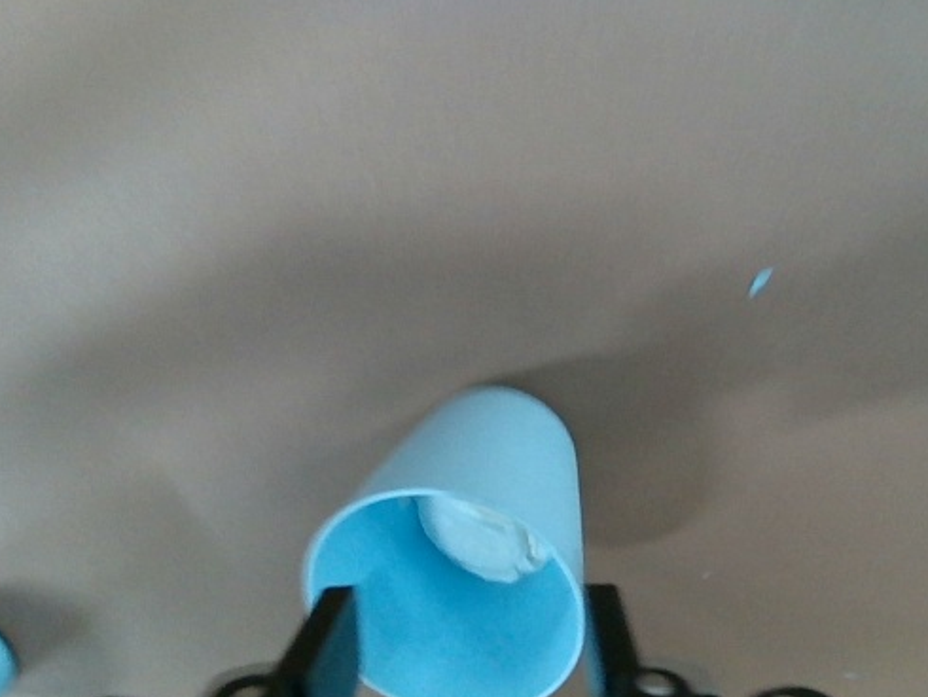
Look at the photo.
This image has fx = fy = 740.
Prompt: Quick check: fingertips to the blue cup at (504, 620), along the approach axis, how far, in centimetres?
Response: Around 3.7 cm.

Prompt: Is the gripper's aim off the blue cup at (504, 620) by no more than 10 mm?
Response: No.

